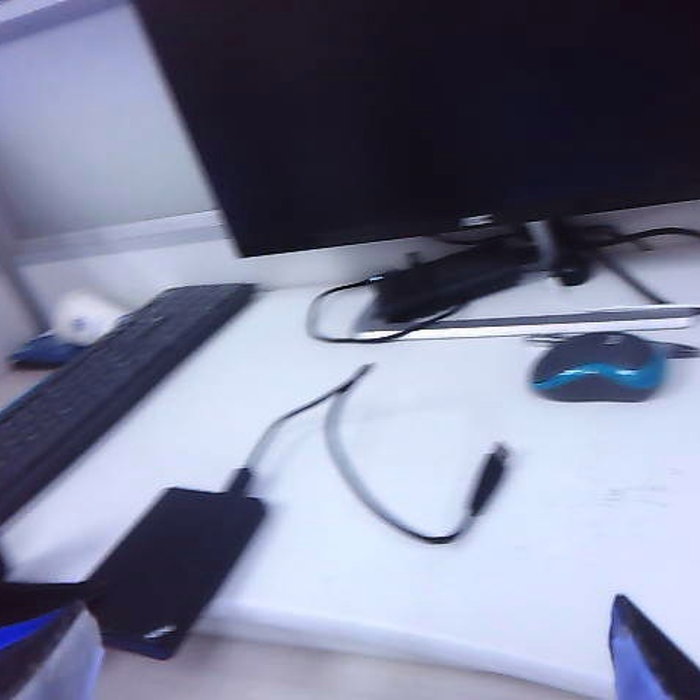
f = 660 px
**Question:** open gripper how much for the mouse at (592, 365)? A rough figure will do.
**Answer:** Approx. 0.05 meters.

